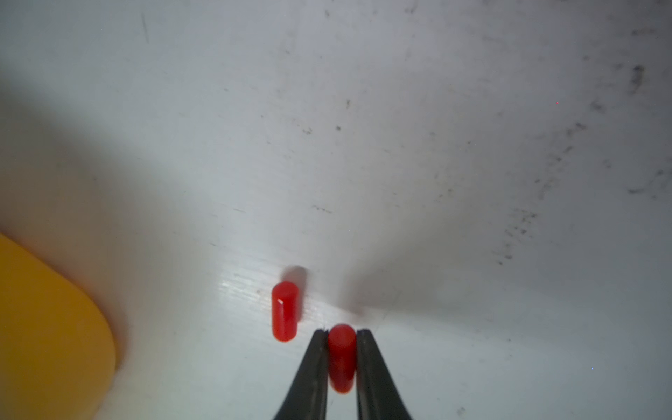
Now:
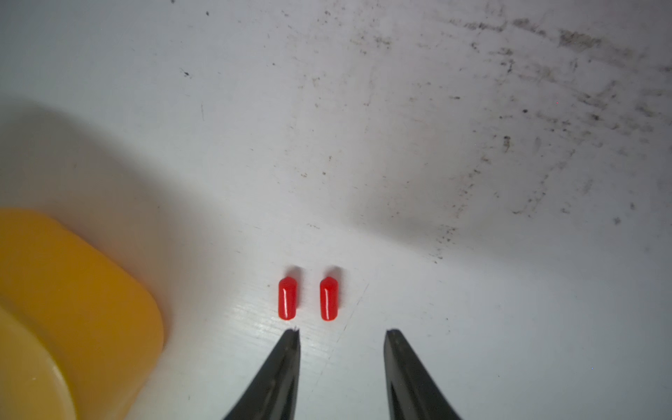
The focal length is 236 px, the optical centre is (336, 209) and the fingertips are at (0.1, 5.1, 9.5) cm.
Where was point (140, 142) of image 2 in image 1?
[63, 85]
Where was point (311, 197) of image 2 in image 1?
[319, 167]
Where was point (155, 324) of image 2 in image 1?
[105, 337]
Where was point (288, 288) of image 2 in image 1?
[285, 299]
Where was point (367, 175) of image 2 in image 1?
[406, 132]
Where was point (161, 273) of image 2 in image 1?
[110, 272]
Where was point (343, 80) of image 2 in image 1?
out of view
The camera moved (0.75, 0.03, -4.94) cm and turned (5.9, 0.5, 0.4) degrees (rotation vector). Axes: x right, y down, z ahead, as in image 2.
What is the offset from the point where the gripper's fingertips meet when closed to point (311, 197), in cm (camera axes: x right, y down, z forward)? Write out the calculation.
Same point in image 1: (319, 167)
Lens distortion: small
Without the rotation = (319, 167) rotated by (-5.9, -0.5, -0.4) degrees = (317, 192)
Disparity in x = 317 − 311 = 6 px, too small to triangulate
Estimated depth ≈ 14.9 cm
Right of the camera = (x − centre x) × depth ÷ focal length = (311 − 336) × 14.9 ÷ 236 = -1.6 cm
Down from the camera = (y − centre y) × depth ÷ focal length = (197 − 209) × 14.9 ÷ 236 = -0.8 cm
Offset = (right, down, depth) − fingertips = (-1.6, -0.8, 14.9) − (0.1, 5.1, 9.5) = (-1.7, -5.9, 5.4) cm
Between the fingers? no
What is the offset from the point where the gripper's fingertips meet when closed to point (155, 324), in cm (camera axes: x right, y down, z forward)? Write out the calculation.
Same point in image 1: (105, 337)
Lens distortion: small
Without the rotation = (105, 337) rotated by (-5.9, -0.5, -0.4) degrees = (87, 374)
Disparity in x = 87 − 155 = -68 px
Pixels from centre = 87 − 336 = -249 px
Depth = (focal length × move right − pixels from centre × move ahead) ÷ disparity = (236 × 0.75 − (-249) × (-4.94)) ÷ (-68) = (177 − 1230.06) ÷ (-68) = -1053.06 ÷ (-68) = 15.5 cm
Right of the camera ≈ -11.9 cm
Down from the camera ≈ 7.0 cm
Offset = (right, down, depth) − fingertips = (-11.9, 7.0, 15.5) − (0.1, 5.1, 9.5) = (-12.0, 1.9, 6.0) cm
Between the fingers? no
